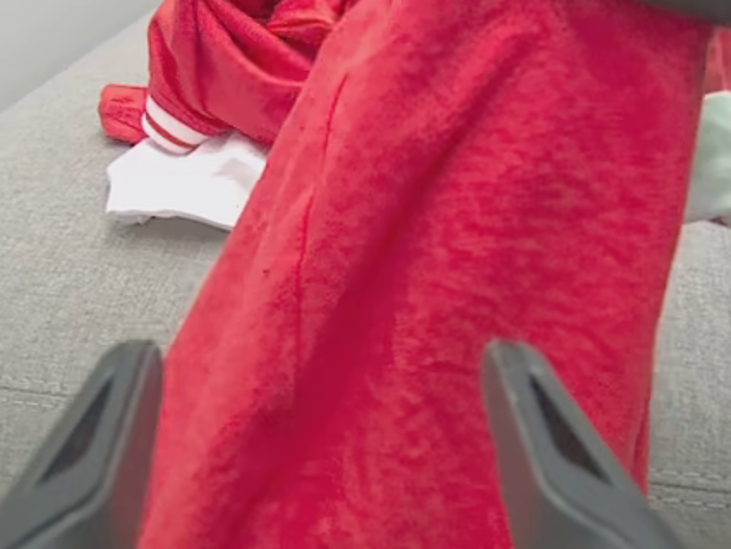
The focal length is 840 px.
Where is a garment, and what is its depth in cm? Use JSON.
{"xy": [465, 205], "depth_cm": 17.9}
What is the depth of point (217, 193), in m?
0.34
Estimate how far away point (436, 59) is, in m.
0.18
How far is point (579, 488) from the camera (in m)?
0.08
